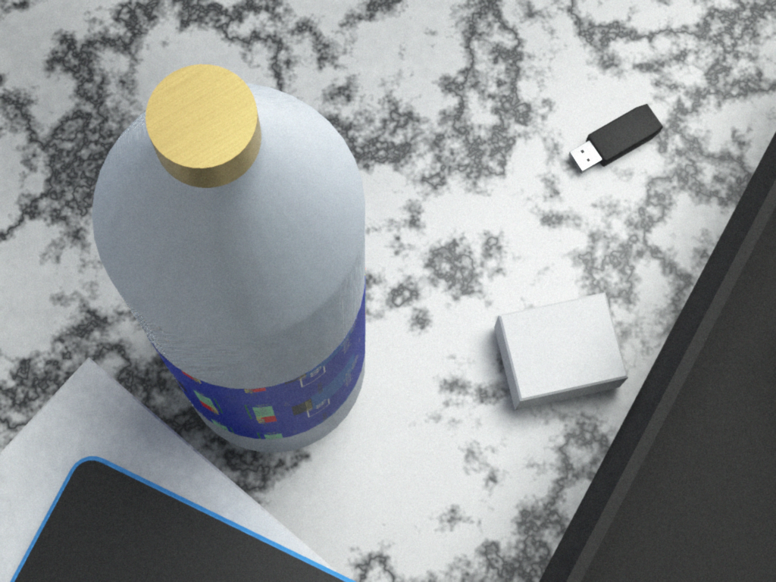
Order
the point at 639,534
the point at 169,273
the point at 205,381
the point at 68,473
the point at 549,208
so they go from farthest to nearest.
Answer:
the point at 549,208 > the point at 639,534 > the point at 68,473 > the point at 205,381 > the point at 169,273

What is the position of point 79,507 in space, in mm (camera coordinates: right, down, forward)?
(-129, 90, 587)

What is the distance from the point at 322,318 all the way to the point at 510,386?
0.741ft

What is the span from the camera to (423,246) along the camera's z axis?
2.277ft

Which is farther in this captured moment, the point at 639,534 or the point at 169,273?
the point at 639,534

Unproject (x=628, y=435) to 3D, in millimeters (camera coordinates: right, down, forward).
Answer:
(104, 62, 607)

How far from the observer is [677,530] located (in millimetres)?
657

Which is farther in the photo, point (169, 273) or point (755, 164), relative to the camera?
point (755, 164)

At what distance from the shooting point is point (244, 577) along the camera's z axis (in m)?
0.581

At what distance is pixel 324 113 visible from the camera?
712mm

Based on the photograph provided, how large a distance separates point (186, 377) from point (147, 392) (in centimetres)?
15.0

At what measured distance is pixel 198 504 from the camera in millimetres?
596

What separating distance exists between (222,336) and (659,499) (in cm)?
29.6

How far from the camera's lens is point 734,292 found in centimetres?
68.7

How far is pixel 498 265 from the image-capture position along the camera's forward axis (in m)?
0.692

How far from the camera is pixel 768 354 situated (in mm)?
679
